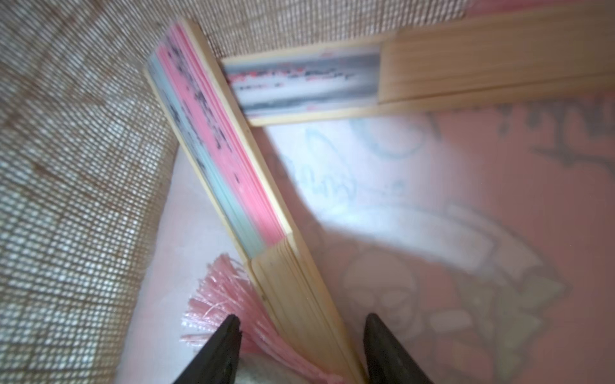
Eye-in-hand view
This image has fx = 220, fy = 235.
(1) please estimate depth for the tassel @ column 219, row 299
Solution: That's 0.110 m.
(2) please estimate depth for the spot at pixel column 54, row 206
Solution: That's 0.096 m.
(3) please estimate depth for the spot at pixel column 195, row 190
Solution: That's 0.124 m.
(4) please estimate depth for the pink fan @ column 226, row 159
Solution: That's 0.104 m.
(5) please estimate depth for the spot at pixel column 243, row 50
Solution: That's 0.108 m.
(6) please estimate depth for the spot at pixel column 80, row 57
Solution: That's 0.098 m.
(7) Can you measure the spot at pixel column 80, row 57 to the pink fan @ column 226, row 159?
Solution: Best guess: 0.078 m.
